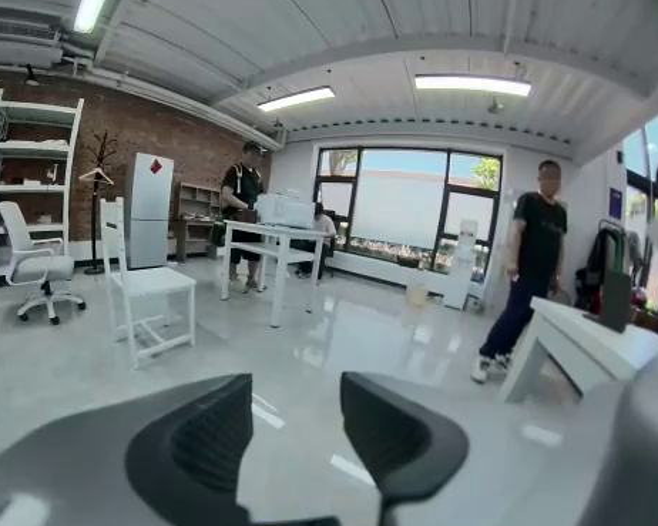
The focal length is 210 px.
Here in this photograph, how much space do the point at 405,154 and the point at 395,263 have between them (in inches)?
78.87

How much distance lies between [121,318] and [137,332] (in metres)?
0.280

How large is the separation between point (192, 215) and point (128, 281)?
2.647 metres

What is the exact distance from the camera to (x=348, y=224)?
429.8 cm

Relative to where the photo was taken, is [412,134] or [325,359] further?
[412,134]

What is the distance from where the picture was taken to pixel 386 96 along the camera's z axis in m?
2.675

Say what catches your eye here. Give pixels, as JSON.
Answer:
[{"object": "person", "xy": [529, 278]}]

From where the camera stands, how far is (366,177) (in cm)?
405.6

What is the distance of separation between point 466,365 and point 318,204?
108.62 inches

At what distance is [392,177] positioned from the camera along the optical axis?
3.862 m

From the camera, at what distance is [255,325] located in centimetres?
157.5

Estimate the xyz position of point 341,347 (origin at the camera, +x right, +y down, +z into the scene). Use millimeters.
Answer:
(98, 616, 1524)

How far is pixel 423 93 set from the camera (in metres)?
2.438

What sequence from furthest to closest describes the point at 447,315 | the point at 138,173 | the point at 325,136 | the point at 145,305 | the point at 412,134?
the point at 325,136
the point at 412,134
the point at 447,315
the point at 138,173
the point at 145,305

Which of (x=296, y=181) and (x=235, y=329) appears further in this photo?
(x=296, y=181)

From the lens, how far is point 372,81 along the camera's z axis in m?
2.395

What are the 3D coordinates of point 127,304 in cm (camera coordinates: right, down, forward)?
(-91.6, 19.1, 72.1)

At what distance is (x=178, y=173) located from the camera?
2794mm
